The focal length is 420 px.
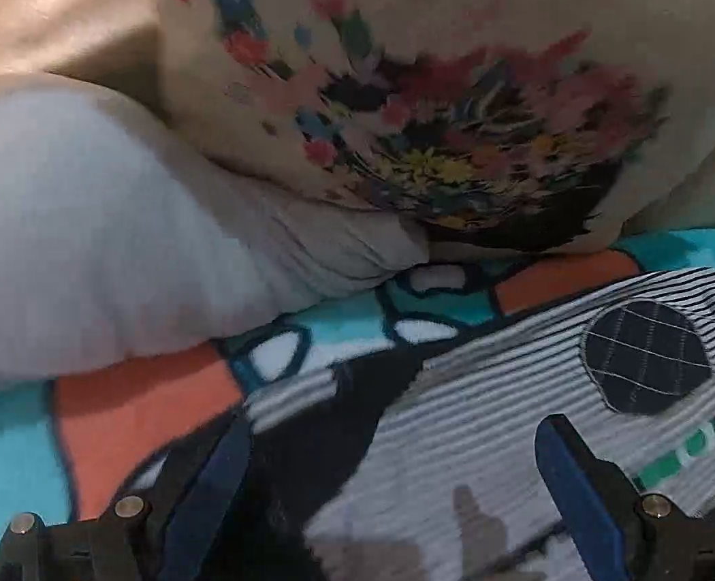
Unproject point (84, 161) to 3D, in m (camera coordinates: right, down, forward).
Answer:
(-0.109, -0.051, 0.135)

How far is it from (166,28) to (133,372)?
0.194 meters

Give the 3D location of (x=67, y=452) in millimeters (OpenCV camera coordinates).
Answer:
(-179, 95, 195)

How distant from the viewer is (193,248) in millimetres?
176

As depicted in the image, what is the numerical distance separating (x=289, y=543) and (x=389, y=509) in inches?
1.94

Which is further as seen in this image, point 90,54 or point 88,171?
point 90,54

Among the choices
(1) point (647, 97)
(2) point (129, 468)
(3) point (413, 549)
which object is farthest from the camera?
(2) point (129, 468)

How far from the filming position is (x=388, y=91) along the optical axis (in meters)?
0.135

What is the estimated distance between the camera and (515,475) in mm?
182

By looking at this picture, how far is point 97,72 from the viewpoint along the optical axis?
169mm

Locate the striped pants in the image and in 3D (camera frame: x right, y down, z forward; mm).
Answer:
(465, 426), at (55, 70, 204)

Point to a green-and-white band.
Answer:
(679, 453)

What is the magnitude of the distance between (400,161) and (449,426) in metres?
0.133

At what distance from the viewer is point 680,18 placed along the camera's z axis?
0.303 ft

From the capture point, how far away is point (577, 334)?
228mm

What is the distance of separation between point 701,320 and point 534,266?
0.136m

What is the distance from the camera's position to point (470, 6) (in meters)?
0.103

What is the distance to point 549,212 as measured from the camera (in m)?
0.193

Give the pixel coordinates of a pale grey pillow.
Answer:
(22,242)

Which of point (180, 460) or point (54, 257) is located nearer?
point (180, 460)

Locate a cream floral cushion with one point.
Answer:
(431, 71)
